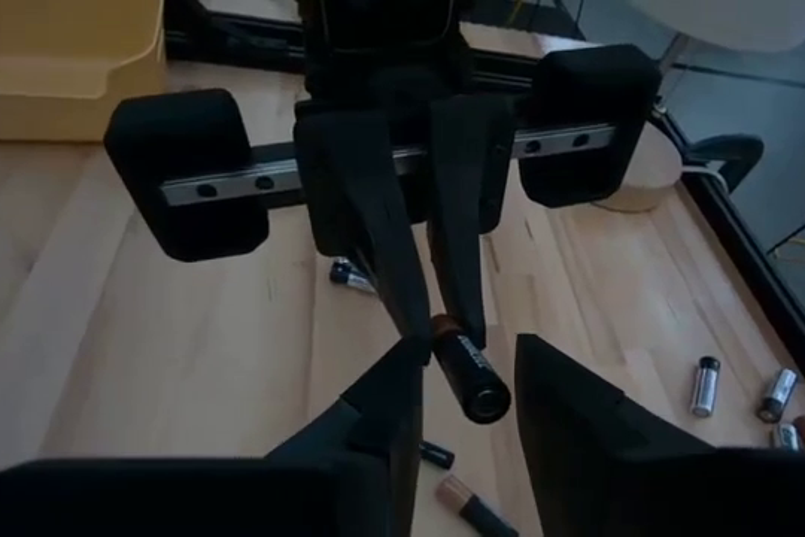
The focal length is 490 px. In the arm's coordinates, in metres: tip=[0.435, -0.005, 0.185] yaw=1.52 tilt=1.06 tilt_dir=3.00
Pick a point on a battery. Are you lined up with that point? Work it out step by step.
Battery: pixel (707, 373)
Spot straight below the gripper: (454, 356)
Gap right in the image ≈ 0.242 m
Gap up in the image ≈ 0.114 m (as if seen from straight overhead; perspective puts the point's pixel below the landing spot)
Image right, in the arm's axes = (cos(yaw), sin(yaw)) = (cos(1.52), sin(1.52)) = (0.051, 0.999)
Image up, in the arm's axes = (-sin(yaw), cos(yaw)) = (-0.999, 0.051)
Move = gap right * image right + gap up * image up = 0.242 * (0.051, 0.999) + 0.114 * (-0.999, 0.051) = (-0.102, 0.248) m
Goal = tip + move = (0.435, -0.005) + (-0.102, 0.248) = (0.333, 0.243) m
Distance to move = sqrt((-0.102)^2 + 0.248^2) = 0.268 m
Lined up (within 0.02 m)? 0.268 >= 0.02, so no
